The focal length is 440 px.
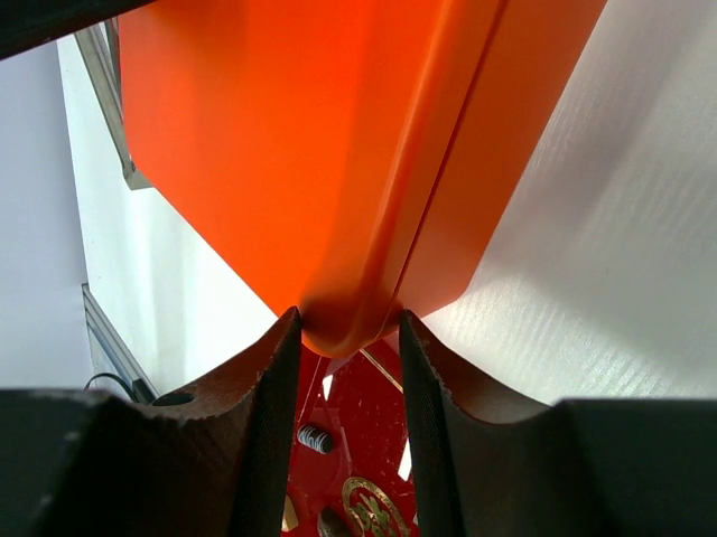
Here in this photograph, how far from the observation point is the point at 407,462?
22.6 cm

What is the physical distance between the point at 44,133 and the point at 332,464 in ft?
1.792

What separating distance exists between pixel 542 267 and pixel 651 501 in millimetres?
131

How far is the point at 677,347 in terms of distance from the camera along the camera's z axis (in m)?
0.128

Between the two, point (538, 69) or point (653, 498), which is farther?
point (538, 69)

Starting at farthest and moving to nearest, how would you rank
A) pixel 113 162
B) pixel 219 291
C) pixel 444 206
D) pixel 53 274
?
pixel 53 274 > pixel 113 162 > pixel 219 291 > pixel 444 206

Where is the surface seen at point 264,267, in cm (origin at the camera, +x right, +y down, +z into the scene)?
(-3.4, 0.0, 15.6)

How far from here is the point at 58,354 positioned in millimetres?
706

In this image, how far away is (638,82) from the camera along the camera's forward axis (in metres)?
0.120

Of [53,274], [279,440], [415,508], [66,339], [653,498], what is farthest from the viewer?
[66,339]

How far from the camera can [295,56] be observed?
119mm

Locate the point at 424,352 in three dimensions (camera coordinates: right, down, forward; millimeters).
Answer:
(15, 20, 105)

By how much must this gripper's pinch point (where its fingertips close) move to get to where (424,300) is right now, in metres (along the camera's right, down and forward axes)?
(0.025, -0.007, 0.001)

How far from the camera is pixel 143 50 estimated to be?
0.188 metres

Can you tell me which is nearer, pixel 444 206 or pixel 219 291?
pixel 444 206

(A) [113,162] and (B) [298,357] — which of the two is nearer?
(B) [298,357]

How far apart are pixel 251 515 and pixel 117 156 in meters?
0.433

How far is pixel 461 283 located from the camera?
16.8cm

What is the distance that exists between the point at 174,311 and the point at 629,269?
385mm

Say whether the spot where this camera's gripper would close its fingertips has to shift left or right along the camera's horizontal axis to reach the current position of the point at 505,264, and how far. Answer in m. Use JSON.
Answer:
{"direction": "right", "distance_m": 0.056}

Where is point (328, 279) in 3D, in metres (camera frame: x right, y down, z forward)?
(-0.009, 0.003, 0.130)

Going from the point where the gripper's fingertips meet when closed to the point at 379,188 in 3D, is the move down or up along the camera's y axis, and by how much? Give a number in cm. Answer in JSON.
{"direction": "up", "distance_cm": 3.8}

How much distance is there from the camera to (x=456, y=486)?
6.3 centimetres

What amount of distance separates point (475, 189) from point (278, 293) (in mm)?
74

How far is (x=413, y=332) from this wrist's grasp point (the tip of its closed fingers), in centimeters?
3.3

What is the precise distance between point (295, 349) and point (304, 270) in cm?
2.7

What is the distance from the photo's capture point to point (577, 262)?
143mm
